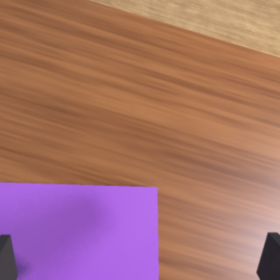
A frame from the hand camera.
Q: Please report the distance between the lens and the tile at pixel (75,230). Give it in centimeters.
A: Approximately 13.7 cm.
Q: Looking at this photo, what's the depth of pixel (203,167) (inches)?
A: Roughly 6.4 in.
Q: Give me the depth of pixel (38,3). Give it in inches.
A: Maybe 6.7 in.
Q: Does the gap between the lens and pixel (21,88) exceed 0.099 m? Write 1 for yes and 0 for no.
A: 1
